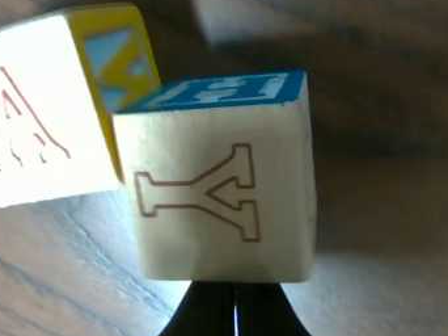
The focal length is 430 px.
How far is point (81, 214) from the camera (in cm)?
11.0
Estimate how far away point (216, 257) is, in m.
0.07
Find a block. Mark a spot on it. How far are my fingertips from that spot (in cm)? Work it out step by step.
Where the fingertips would meet: pixel (226, 276), depth ≈ 9.5 cm
Block: pixel (29, 83), depth ≈ 6.9 cm
Ahead = object depth - fingertip depth = 6.9 - 9.5 = -2.6 cm
Right of the fingertips ≈ -3.2 cm
Down from the fingertips ≈ -4.1 cm
Distance = √(ahead² + right² + down²) = √((-2.6)² + (-3.2)² + (-4.1)²) = 5.8 cm
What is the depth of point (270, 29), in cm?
8.8
